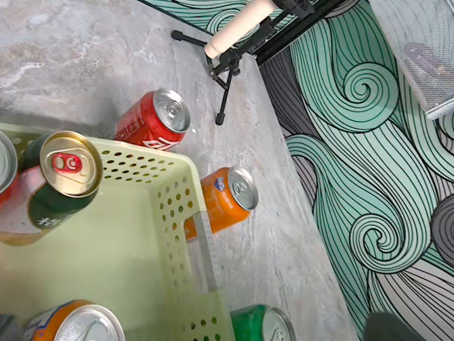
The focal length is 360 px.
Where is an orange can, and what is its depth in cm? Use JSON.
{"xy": [228, 185], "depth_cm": 41.7}
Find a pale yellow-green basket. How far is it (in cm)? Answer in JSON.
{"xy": [118, 258], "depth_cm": 40.2}
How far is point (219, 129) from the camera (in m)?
0.666
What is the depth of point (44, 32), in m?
0.480
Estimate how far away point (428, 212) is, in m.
0.686
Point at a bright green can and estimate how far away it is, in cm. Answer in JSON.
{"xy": [263, 331], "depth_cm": 34.9}
